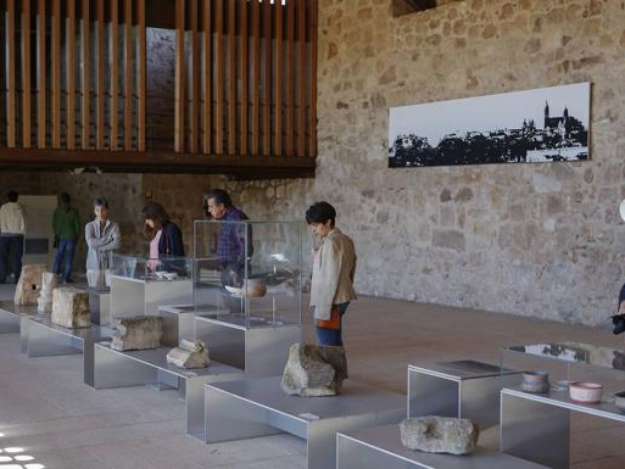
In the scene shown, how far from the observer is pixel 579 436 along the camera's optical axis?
16.3 feet

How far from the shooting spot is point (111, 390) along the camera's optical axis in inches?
244

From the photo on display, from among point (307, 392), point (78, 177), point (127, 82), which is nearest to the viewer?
point (307, 392)

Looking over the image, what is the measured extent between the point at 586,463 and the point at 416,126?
295 inches

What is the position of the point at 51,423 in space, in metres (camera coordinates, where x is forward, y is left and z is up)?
(5.27, 1.53, -1.11)

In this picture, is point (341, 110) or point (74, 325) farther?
point (341, 110)

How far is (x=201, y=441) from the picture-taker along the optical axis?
489 centimetres

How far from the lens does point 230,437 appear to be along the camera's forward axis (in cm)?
489

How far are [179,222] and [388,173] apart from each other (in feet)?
17.3

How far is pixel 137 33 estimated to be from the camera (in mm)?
11957

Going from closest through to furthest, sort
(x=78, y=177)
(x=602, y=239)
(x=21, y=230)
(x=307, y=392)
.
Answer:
1. (x=307, y=392)
2. (x=602, y=239)
3. (x=21, y=230)
4. (x=78, y=177)

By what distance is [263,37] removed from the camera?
506 inches

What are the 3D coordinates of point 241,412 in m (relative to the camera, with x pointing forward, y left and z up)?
(4.91, 0.39, -0.98)

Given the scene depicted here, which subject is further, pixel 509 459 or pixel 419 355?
pixel 419 355

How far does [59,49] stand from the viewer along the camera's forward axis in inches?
447

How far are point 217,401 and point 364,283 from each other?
7.81 meters

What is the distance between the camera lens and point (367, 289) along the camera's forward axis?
1250cm

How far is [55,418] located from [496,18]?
7.15 meters

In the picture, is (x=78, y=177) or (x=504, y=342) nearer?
(x=504, y=342)

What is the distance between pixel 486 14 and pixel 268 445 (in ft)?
23.5

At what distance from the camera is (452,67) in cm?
1095

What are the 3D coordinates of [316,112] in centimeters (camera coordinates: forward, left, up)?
(1332, -6, 182)

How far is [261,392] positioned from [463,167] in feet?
21.5
